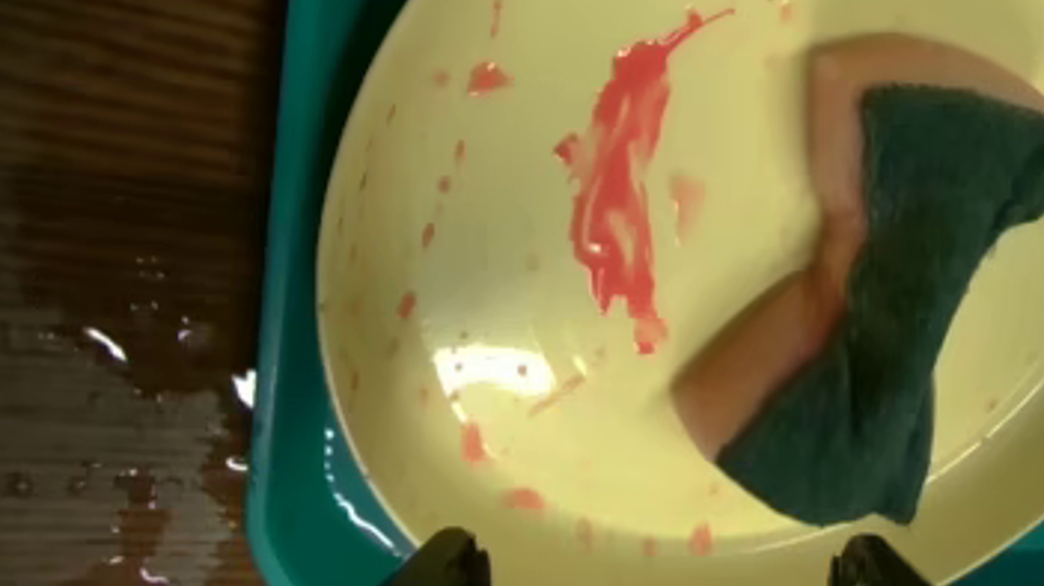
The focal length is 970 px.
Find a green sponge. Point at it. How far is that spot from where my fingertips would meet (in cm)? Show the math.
Where the fingertips would meet: at (649, 580), depth ≈ 9.5 cm
Green sponge: at (971, 162), depth ≈ 17.0 cm
Ahead = object depth − fingertip depth = 17.0 − 9.5 = 7.5 cm
Right of the fingertips ≈ 5.6 cm
Down from the fingertips ≈ -4.7 cm
Distance = √(ahead² + right² + down²) = √(7.5² + 5.6² + (-4.7)²) = 10.5 cm
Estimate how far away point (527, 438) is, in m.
0.202
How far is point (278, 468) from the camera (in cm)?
18.3
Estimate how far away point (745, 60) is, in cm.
17.9
